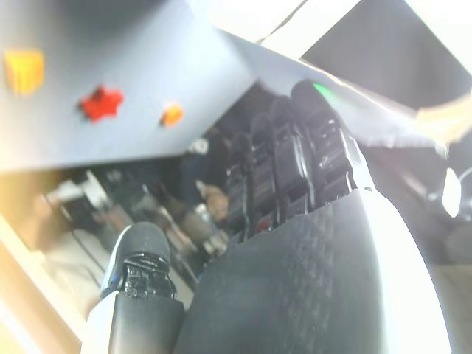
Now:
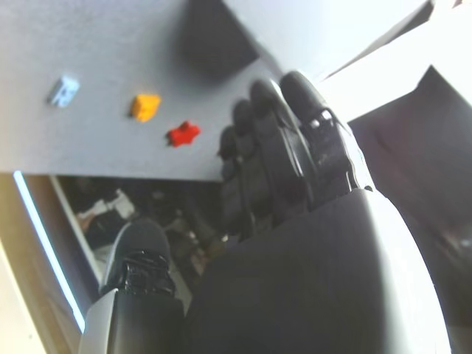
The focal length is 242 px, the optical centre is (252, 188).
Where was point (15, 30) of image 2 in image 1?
out of view
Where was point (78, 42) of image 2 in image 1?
out of view
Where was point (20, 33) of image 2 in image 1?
out of view
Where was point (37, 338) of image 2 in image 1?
out of view
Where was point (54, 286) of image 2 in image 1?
out of view
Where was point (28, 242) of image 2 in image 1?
out of view
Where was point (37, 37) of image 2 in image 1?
out of view
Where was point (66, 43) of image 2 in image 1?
out of view
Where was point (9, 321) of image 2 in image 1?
out of view
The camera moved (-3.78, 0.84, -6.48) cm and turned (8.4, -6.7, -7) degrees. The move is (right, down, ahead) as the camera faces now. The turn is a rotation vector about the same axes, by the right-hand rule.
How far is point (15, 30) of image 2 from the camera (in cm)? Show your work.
Same point in image 1: out of view, so can't triangulate
Depth by eye ≈ 19.6 cm
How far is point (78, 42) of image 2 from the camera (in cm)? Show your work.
Same point in image 1: out of view, so can't triangulate
Depth by eye ≈ 23.3 cm
